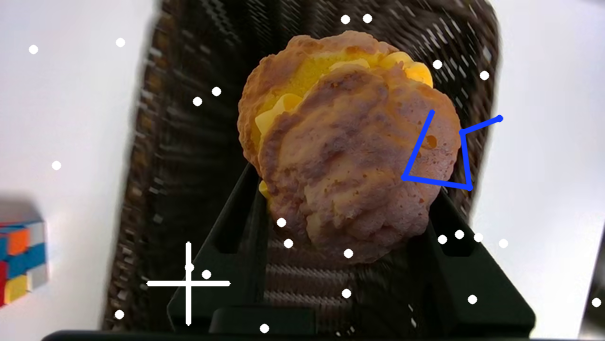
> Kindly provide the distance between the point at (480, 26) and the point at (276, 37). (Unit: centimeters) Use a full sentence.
The point at (480, 26) and the point at (276, 37) are 14.7 centimetres apart.
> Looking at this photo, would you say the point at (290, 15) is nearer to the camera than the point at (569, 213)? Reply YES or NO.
YES
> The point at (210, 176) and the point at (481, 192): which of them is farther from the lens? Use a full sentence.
Out of the point at (210, 176) and the point at (481, 192), the one further from the camera is the point at (481, 192).
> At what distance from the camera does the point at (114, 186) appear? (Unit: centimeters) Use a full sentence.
The point at (114, 186) appears at a camera distance of 27.5 centimetres.
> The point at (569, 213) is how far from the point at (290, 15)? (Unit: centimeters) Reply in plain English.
Straight-line distance, the point at (290, 15) to the point at (569, 213): 33.4 centimetres.
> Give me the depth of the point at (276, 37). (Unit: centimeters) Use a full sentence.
The point at (276, 37) lies at roughly 25.0 centimetres from the camera.
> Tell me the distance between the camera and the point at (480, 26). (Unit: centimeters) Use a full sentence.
The distance from the camera to the point at (480, 26) is 19.0 centimetres.
